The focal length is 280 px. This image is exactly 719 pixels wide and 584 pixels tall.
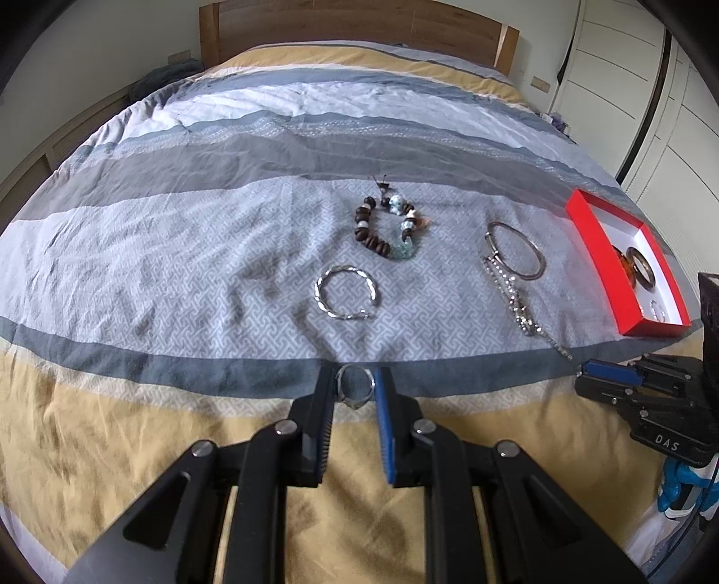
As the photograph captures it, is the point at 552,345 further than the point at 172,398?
Yes

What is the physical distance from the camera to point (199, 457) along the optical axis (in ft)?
0.20

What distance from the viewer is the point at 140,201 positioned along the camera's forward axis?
0.23 metres

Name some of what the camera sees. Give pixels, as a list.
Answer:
- silver ring [355,387]

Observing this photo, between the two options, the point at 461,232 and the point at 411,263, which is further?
the point at 461,232

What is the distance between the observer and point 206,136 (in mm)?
334

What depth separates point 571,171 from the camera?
1.443ft

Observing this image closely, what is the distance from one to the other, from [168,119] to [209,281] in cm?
57.6

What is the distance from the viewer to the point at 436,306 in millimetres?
179

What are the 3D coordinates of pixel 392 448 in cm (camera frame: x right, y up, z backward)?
(1.1, -4.4, -7.5)

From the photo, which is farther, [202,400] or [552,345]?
[552,345]

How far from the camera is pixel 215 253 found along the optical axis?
0.615 feet

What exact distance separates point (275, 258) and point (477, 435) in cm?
17.4

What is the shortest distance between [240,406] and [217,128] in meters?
0.45

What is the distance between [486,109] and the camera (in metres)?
0.63

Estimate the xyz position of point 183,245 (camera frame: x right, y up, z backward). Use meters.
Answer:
(-0.141, 0.046, -0.191)

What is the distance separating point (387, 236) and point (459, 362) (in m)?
0.11

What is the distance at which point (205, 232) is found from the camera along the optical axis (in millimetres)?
203
